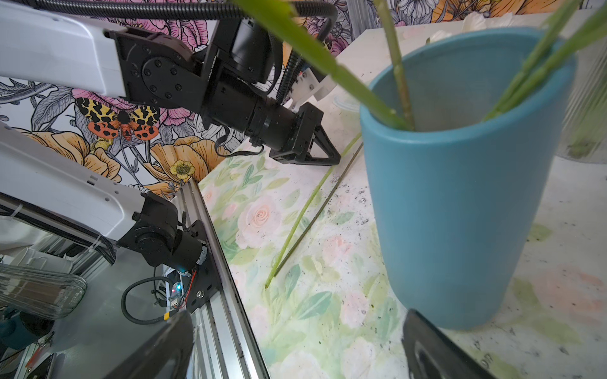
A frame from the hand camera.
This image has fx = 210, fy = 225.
Q1. If a perception system reported the blue vase's side relative to the gripper in the camera view without error, which side would it report, left or right?
(A) left (B) right
A1. B

Q2. Suppose you tipped the photo onto its side so its top edge faced right. Which of the pink bloom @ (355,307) or the blue vase would sit nearer the right edge?
(A) the pink bloom (B) the blue vase
A2. B

Q3. From the camera's perspective, if the gripper moves sideways to knock the pink bloom aside, is the gripper side farthest from the pink bloom its right or left?
(A) right (B) left
A3. B

Q4. After exchanging the positions of the blue vase and the pink bloom, would the camera see the pink bloom as the more distant of the two?
(A) no (B) yes
A4. A

Q5. Pushing a blind up over this picture from the bottom, which disappears first: the pink bloom or the blue vase?
(A) the pink bloom (B) the blue vase
A5. A

Q6. If something struck the blue vase on its right as seen in the photo, would the blue vase move toward the edge or the middle of the frame?
(A) the edge (B) the middle
A6. B

